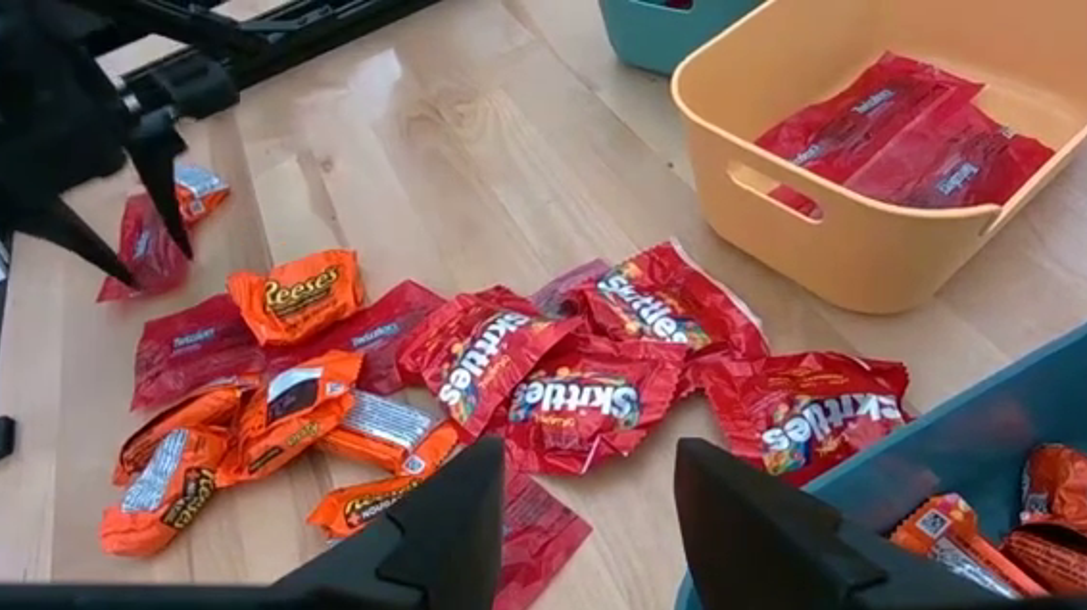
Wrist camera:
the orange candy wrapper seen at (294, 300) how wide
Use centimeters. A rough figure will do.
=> ~6 centimeters
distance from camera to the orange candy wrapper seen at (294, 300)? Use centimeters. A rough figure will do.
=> ~34 centimeters
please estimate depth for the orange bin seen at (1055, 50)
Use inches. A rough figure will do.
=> ~12 inches
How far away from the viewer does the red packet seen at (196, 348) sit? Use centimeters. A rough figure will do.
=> ~35 centimeters
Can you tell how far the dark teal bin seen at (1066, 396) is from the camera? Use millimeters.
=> ~199 millimeters
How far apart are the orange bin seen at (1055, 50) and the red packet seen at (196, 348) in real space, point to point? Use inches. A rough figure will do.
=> ~19 inches
